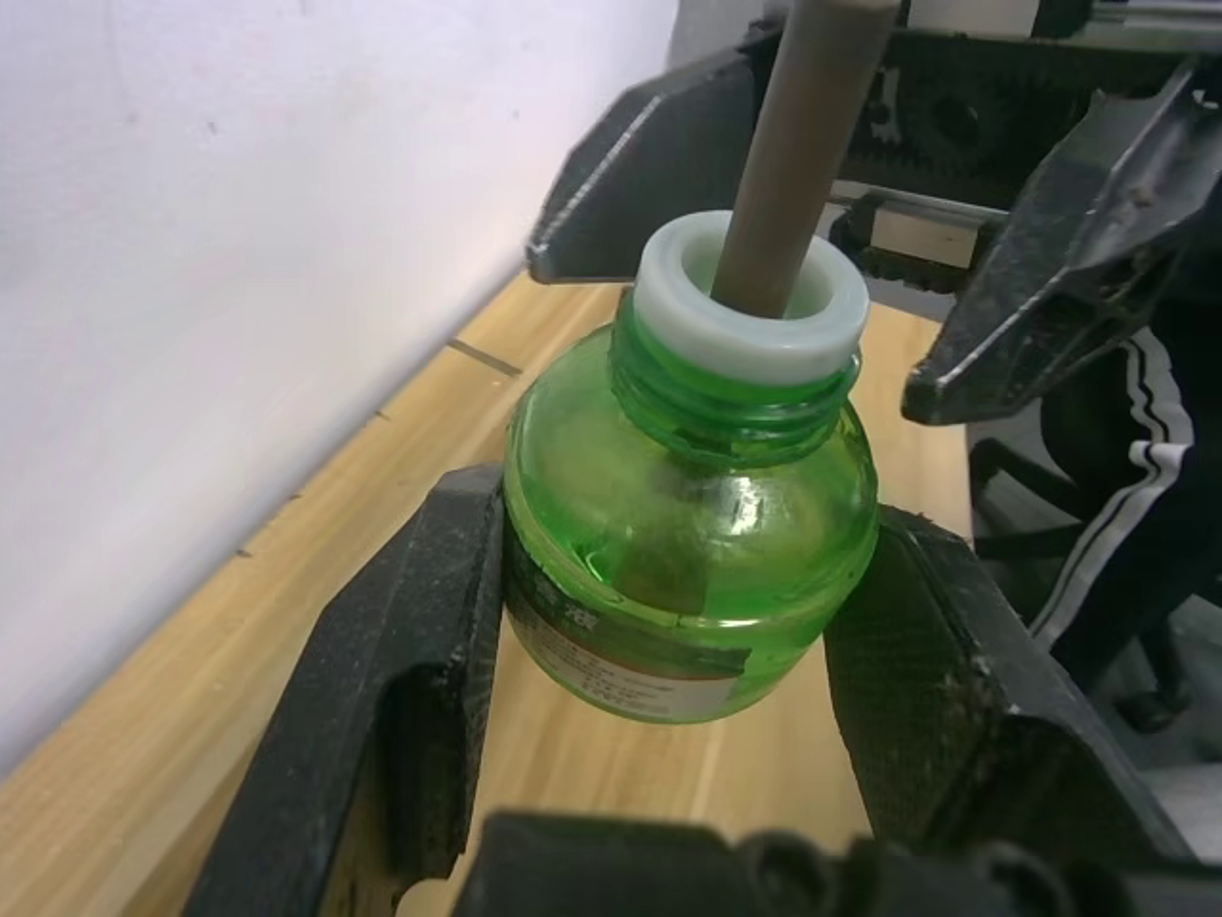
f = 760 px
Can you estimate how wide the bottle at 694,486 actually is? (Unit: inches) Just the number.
1.5

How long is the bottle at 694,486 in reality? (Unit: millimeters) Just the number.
55

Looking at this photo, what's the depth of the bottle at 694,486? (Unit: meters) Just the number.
0.072

